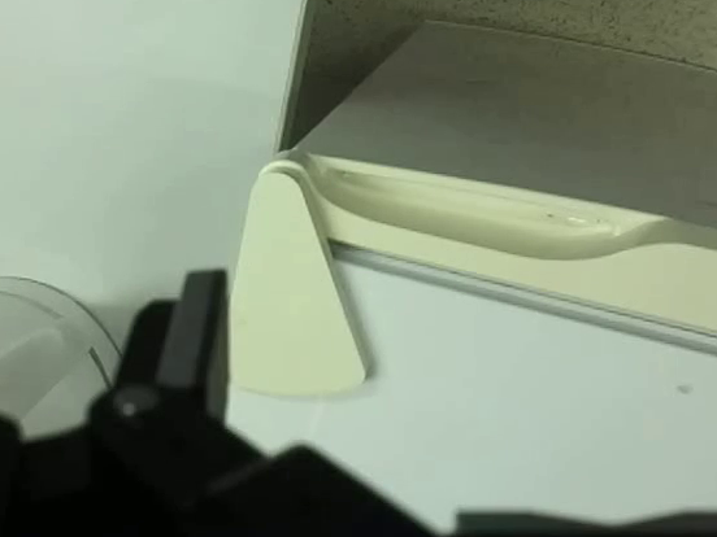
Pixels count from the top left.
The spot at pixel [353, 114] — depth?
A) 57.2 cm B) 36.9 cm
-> A
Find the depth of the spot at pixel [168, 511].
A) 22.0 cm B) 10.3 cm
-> B
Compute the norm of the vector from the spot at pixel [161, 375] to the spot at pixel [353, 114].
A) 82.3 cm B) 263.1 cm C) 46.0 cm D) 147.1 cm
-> C
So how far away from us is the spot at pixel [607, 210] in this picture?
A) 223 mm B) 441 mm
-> B
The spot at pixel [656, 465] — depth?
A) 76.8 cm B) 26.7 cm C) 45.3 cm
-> C
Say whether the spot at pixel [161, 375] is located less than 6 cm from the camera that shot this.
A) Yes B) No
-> B
